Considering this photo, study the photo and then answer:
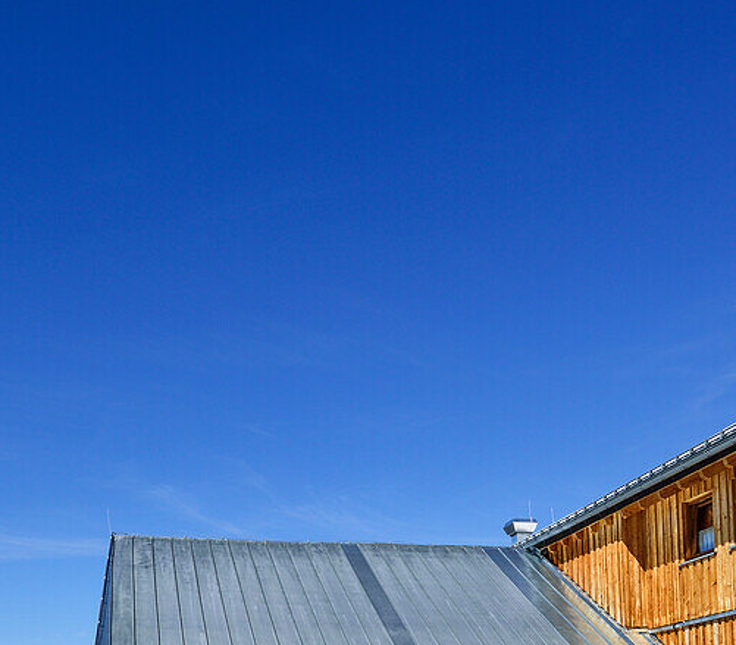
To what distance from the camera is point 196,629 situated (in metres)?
18.9

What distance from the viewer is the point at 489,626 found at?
20565 mm

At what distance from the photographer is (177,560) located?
70.6 feet

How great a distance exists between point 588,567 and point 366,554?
166 inches

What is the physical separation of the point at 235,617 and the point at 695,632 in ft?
23.8

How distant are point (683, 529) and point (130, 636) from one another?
8.90 metres

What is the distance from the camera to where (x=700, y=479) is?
735 inches

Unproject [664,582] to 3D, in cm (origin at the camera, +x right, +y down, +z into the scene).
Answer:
(485, 429, 1996)

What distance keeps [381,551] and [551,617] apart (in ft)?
12.5

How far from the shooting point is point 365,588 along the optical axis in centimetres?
2166

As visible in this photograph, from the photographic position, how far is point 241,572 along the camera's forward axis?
21.6m

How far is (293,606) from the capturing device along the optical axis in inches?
806

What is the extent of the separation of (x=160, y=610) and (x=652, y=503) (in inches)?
331

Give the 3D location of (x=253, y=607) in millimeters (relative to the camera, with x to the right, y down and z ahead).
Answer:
(-1957, 4851, 20129)

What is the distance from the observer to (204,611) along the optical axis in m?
19.6

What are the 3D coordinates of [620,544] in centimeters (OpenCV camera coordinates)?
(448, 398, 2164)

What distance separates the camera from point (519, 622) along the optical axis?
21.0 metres

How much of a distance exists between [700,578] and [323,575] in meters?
6.81
